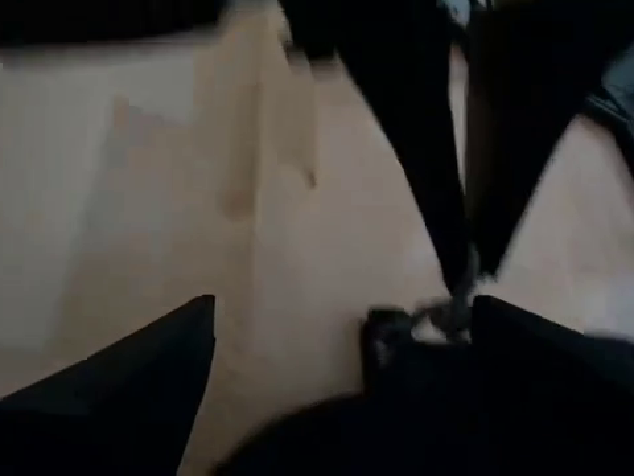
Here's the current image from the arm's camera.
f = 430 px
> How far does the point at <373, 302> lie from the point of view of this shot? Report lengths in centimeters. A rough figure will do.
It's roughly 27cm from the lens.
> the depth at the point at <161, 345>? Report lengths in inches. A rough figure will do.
3in from the camera.
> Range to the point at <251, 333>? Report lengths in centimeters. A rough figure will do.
Estimated at 22cm.
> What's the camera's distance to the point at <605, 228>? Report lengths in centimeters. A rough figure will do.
I'd estimate 48cm.
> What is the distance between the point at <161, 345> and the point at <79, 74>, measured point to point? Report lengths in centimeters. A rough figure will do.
Around 22cm.
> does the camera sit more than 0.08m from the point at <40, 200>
Yep
